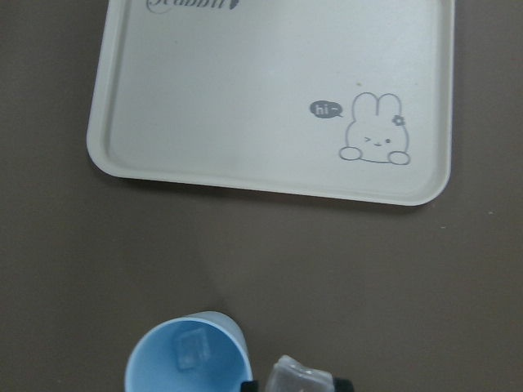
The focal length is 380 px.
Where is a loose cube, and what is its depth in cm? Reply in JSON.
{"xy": [193, 349], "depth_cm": 30.3}
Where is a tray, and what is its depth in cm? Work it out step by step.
Location: (270, 98)
Edges: (93, 94), (452, 103)
Size in pixels = sqrt((452 - 93)**2 + (103 - 94)**2) = 359 px
Physical size ~ 31.7 cm
Distance = focal length * physical size / size in pixels = 380 * 31.7 / 359 = 33.6 cm
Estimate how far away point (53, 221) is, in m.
0.33
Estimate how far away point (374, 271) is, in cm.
31.4
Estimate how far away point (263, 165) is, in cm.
32.9
